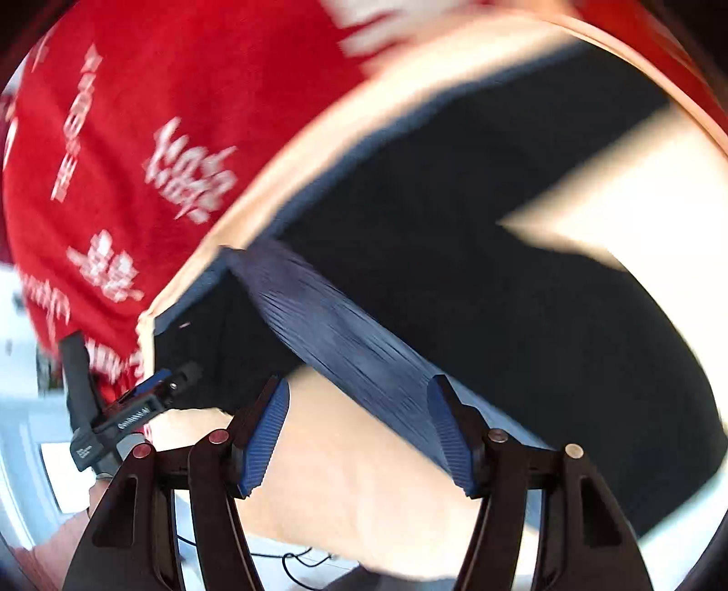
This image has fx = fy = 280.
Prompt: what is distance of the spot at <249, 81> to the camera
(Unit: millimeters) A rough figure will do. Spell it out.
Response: Two hundred eight millimetres.

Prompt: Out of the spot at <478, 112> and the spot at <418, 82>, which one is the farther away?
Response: The spot at <418, 82>.

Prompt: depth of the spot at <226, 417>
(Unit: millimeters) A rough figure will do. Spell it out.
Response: Three hundred fifty-two millimetres.

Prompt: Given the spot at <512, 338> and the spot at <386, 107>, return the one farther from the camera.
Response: The spot at <386, 107>.

